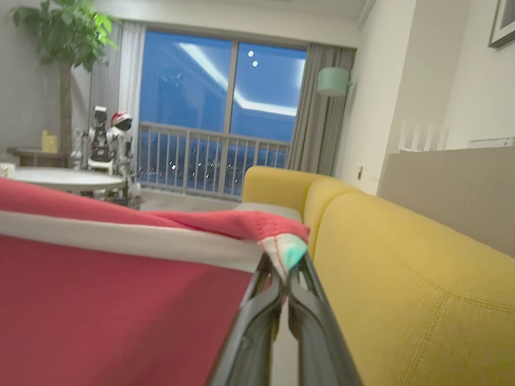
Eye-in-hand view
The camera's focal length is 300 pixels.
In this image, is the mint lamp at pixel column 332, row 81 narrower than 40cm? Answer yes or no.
yes
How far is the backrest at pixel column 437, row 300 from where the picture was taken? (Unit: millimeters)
around 389mm
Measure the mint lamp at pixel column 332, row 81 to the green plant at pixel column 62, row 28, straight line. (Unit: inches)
around 96.6in
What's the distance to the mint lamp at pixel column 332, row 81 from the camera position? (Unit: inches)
around 110.3in
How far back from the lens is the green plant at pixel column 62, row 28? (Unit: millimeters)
around 2489mm
